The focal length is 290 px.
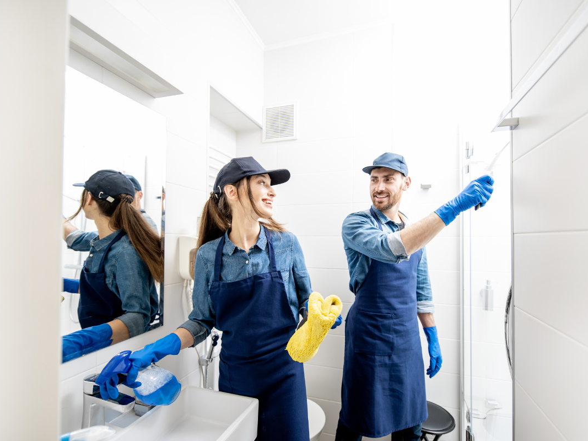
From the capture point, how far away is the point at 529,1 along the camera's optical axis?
0.64 meters

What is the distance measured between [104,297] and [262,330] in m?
0.52

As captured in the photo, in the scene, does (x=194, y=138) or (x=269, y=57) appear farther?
(x=269, y=57)

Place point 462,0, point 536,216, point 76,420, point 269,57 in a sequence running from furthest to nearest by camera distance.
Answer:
point 269,57 > point 462,0 > point 76,420 > point 536,216

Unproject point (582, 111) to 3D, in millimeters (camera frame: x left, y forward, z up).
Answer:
(-464, 442, 176)

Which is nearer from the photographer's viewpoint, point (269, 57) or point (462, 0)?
point (462, 0)

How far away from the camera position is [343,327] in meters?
1.77

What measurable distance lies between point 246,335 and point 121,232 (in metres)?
0.56

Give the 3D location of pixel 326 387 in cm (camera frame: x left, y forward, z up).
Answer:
(-21, 180, -105)

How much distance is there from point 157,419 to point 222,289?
434mm

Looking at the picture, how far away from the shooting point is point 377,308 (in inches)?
51.4

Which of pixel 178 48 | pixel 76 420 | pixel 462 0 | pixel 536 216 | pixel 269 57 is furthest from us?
pixel 269 57

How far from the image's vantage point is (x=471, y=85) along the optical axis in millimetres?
1484

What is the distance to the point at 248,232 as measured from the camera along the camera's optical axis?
1195mm

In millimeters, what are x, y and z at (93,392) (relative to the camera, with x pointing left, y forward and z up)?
(565, 847, -489)

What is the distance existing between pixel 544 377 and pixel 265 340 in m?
0.82

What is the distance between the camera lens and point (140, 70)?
98 centimetres

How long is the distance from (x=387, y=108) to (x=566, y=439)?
5.48 feet

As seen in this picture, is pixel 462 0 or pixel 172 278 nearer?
pixel 172 278

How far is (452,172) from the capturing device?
162 centimetres

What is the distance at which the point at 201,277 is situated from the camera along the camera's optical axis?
44.8 inches

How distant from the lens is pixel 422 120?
1684mm

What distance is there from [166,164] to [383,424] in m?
1.42
